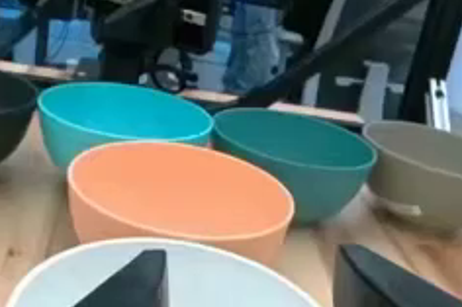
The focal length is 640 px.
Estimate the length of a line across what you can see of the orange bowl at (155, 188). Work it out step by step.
Actual size ≈ 14.9 cm
Edge pixels: (69, 185), (292, 213)
Apparent size = √((292 - 69)² + (213 - 185)²) = 225 px
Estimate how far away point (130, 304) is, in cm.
8.1
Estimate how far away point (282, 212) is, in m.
0.426
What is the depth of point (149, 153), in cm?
47.9
